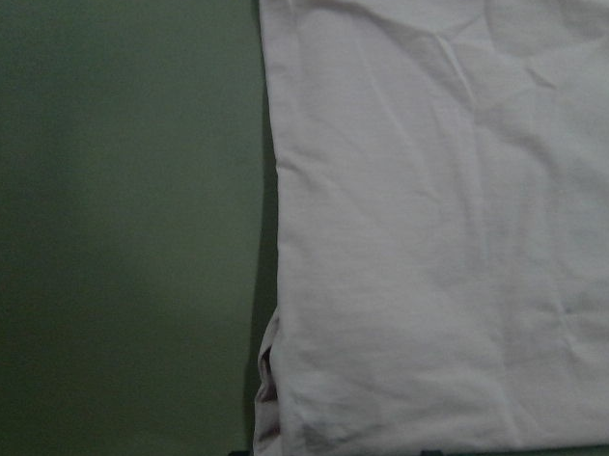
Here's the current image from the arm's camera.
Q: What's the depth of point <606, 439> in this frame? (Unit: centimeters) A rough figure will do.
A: Depth: 19 centimeters.
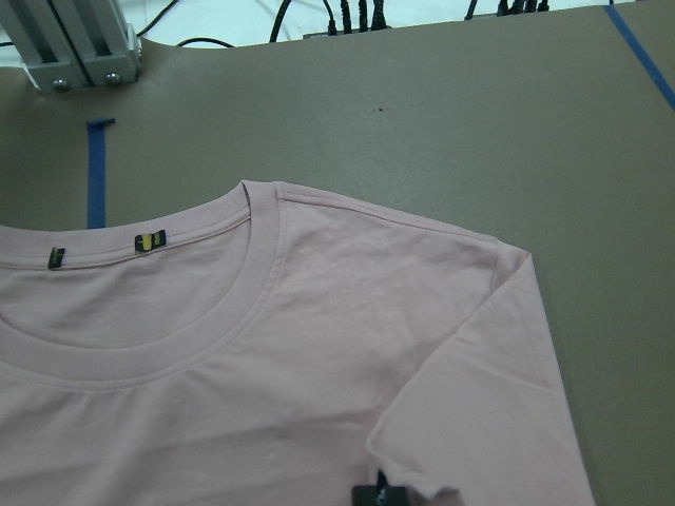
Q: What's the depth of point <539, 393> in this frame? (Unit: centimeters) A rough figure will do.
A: Depth: 25 centimeters.
